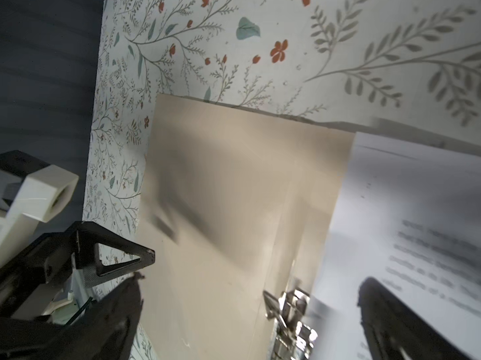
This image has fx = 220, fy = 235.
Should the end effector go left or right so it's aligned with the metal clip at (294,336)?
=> right
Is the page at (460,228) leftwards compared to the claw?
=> no
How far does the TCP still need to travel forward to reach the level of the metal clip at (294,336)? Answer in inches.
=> about 1.1 inches
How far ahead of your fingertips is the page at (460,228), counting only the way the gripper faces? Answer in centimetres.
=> about 1.8 centimetres
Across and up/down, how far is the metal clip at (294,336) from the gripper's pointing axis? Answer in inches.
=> 1.2 inches right and 3.3 inches down
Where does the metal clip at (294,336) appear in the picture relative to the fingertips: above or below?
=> below
